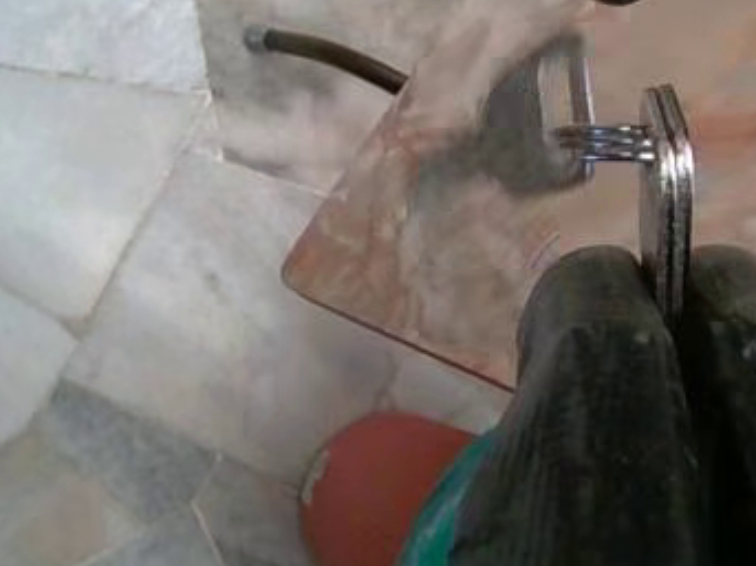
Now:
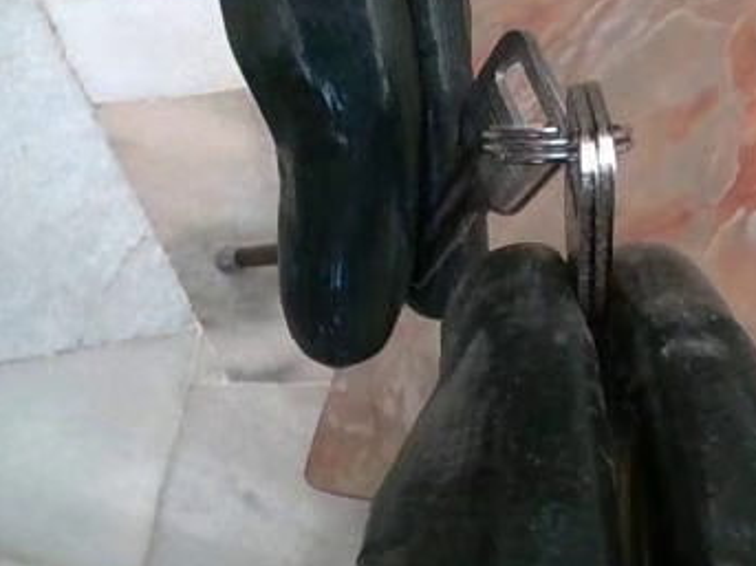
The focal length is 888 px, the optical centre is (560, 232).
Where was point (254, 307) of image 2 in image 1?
[268, 94]
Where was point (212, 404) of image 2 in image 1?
[201, 175]
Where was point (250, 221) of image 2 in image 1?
[289, 6]
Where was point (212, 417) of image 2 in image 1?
[197, 187]
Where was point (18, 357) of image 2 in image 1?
[21, 65]
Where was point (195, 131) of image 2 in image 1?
out of view
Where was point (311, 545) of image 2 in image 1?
[259, 340]
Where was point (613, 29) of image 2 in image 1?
out of view
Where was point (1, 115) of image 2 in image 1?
out of view
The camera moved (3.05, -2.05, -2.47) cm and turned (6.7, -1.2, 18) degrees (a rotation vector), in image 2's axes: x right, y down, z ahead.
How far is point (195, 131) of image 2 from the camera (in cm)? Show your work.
Match in image 1: out of view, so can't triangulate
Depth ≈ 90.5 cm
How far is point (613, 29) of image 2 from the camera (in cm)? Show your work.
Match in image 1: out of view, so can't triangulate
Depth ≈ 62.1 cm
